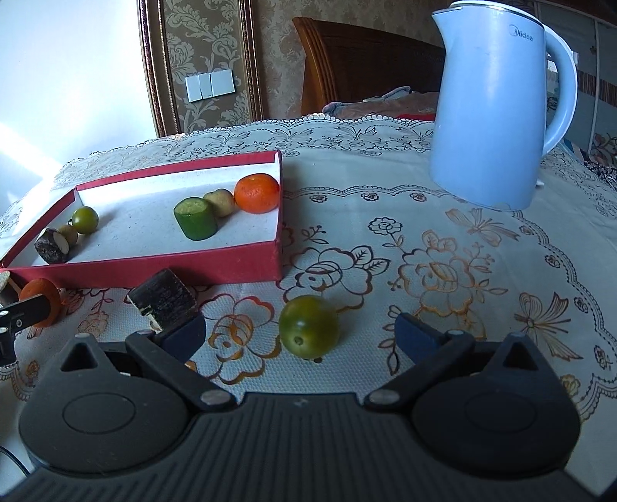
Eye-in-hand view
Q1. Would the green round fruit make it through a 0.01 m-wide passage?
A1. nope

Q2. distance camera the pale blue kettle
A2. 0.215 m

